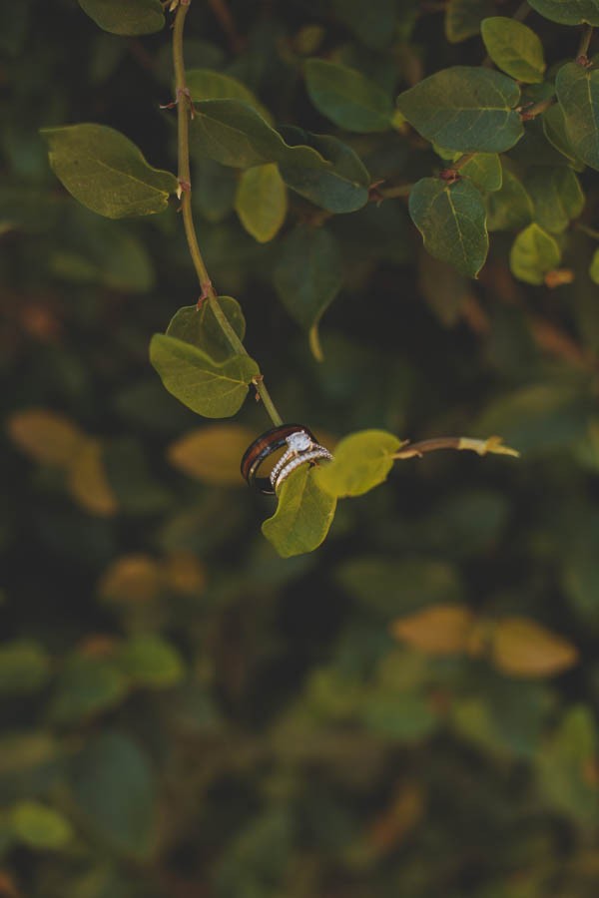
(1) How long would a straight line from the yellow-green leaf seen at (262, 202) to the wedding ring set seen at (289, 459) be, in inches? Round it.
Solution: 5
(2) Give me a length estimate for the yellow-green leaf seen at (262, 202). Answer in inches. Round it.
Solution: 1
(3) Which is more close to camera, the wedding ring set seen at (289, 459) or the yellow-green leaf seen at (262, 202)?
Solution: wedding ring set
